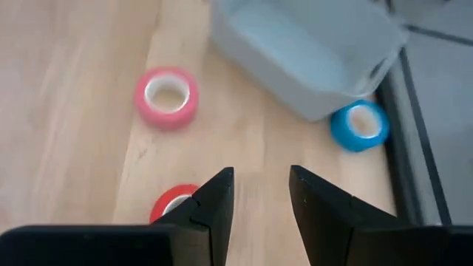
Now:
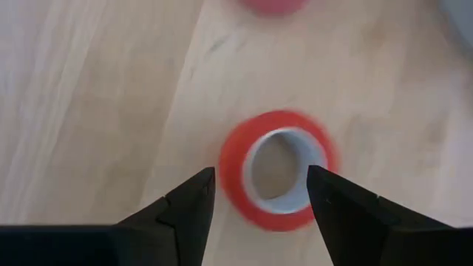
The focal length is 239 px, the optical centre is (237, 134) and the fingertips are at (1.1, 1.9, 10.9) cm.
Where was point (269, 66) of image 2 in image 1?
[177, 160]
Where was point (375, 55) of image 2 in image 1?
[244, 135]
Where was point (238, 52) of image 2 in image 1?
[155, 156]
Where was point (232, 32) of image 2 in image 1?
[149, 146]
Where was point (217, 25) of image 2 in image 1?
[140, 142]
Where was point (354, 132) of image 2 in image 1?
[240, 184]
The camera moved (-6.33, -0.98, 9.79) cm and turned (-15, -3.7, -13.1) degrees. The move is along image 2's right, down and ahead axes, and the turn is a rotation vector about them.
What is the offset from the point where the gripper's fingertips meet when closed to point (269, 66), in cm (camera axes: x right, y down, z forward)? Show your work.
Match in image 1: (177, 160)
Lens distortion: small
With the camera's turn undone = (177, 160) rotated by (15, 3.7, 13.1) degrees = (195, 85)
Disparity in x = 195 − 269 = -74 px
Pixels from centre = 195 − 237 = -42 px
Depth = (focal length × move right − pixels from centre × move ahead) / disparity = (239 × (-6.33) − (-42) × 9.79) / (-74) = (-1512.87 − (-411.18)) / (-74) = -1101.69 / (-74) = 14.9 cm
Right of the camera = (x − centre x) × depth / focal length = (269 − 237) × 14.9 / 239 = 2.0 cm
Down from the camera = (y − centre y) × depth / focal length = (66 − 134) × 14.9 / 239 = -4.2 cm
From the fingertips = (right, down, depth) − fingertips = (2.0, -4.2, 14.9) − (1.1, 1.9, 10.9) = (0.9, -6.1, 4.0) cm
Between the fingers? no
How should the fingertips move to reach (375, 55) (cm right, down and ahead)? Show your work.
Match in image 1: (244, 135)
Lens distortion: small
With the camera's turn undone = (244, 135) rotated by (15, 3.7, 13.1) degrees = (267, 75)
Disparity in x = 267 − 375 = -108 px
Pixels from centre = 267 − 237 = 30 px
Depth = (focal length × move right − pixels from centre × move ahead) / disparity = (239 × (-6.33) − 30 × 9.79) / (-108) = (-1512.87 − 293.7) / (-108) = -1806.57 / (-108) = 16.7 cm
Right of the camera = (x − centre x) × depth / focal length = (375 − 237) × 16.7 / 239 = 9.6 cm
Down from the camera = (y − centre y) × depth / focal length = (55 − 134) × 16.7 / 239 = -5.5 cm
From the fingertips = (right, down, depth) − fingertips = (9.6, -5.5, 16.7) − (1.1, 1.9, 10.9) = (8.5, -7.4, 5.8) cm
Between the fingers? no
